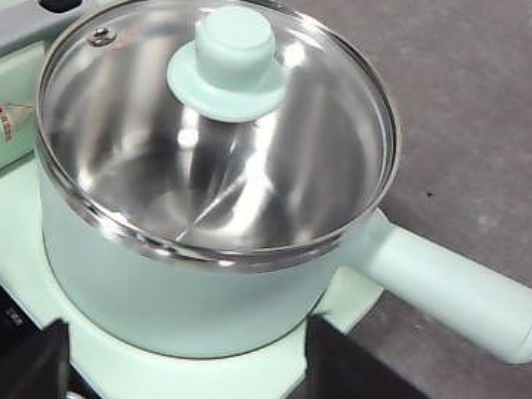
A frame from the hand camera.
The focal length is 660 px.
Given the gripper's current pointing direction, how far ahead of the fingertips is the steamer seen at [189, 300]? 12.6 cm
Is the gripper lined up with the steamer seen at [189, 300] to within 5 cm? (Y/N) N
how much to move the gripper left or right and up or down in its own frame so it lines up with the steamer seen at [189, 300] 0.1 cm right, 6.9 cm down
